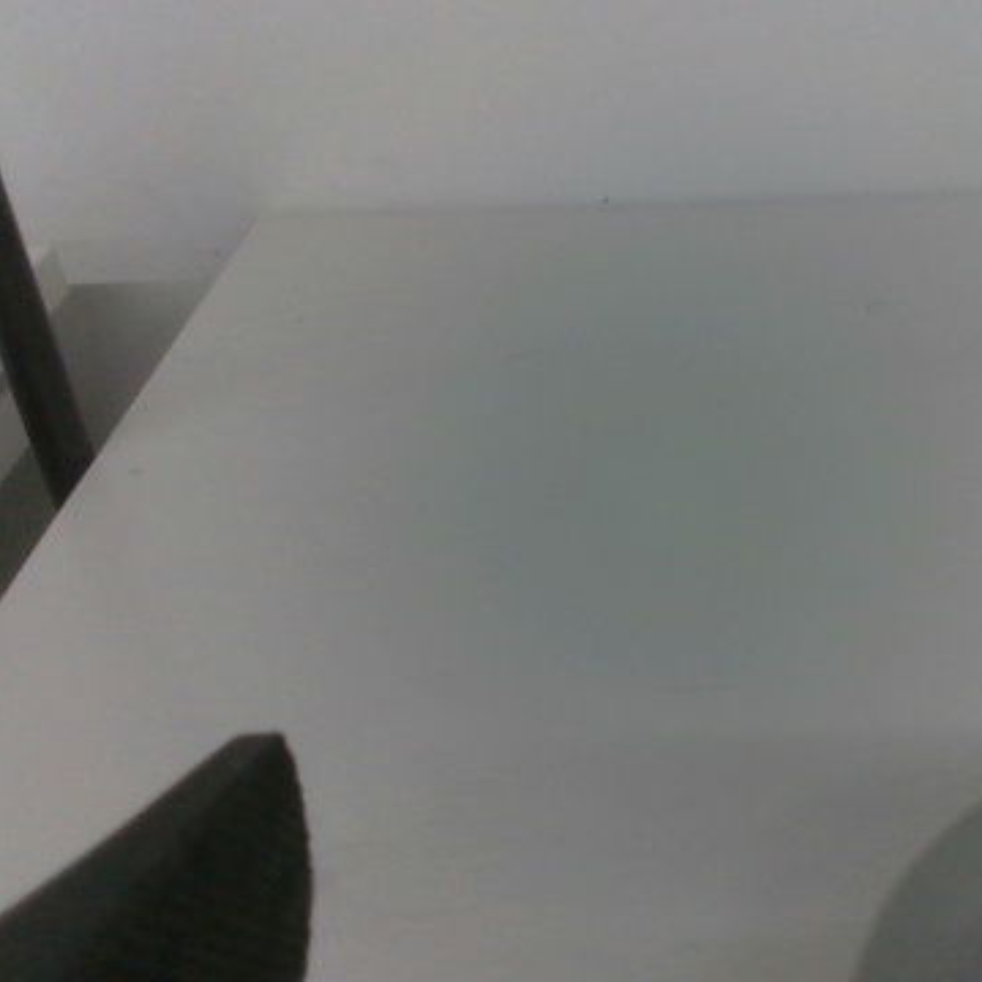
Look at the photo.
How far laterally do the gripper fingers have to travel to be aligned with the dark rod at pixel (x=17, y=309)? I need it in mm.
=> 217 millimetres left
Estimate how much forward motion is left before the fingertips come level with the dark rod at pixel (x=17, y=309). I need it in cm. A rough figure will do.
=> 32 centimetres
